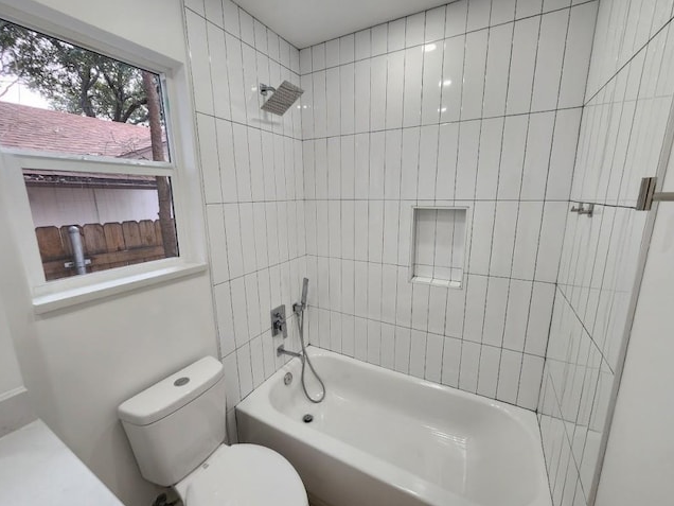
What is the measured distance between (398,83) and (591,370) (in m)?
1.56

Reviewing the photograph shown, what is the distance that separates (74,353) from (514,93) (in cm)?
211

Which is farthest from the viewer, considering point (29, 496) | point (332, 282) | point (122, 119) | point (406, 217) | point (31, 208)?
point (332, 282)

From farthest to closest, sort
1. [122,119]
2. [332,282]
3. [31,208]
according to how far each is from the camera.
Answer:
[332,282]
[122,119]
[31,208]

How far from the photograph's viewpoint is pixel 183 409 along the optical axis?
46.2 inches

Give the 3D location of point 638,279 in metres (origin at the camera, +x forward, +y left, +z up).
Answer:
(0.63, -0.66, -0.06)

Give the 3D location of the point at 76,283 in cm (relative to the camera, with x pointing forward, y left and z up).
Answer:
(105, 96, -11)

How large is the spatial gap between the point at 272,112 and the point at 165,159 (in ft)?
2.19

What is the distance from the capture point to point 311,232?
6.85 ft

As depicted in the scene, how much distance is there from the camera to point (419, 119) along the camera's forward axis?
1.60 m

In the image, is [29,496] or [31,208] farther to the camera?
[31,208]

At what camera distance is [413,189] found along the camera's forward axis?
1.69 meters

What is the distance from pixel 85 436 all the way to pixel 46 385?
0.84ft

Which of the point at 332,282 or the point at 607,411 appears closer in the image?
the point at 607,411

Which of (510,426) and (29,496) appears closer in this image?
(29,496)

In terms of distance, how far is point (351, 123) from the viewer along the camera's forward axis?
1.79 m

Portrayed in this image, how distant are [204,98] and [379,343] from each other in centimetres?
175

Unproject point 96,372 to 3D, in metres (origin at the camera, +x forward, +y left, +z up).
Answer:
(1.05, 0.88, -0.44)

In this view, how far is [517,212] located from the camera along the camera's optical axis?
1.47 metres

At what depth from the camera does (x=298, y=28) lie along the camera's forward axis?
1.64m

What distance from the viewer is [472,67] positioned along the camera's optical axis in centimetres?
144

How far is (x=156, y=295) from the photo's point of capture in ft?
4.00

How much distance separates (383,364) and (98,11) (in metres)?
2.21
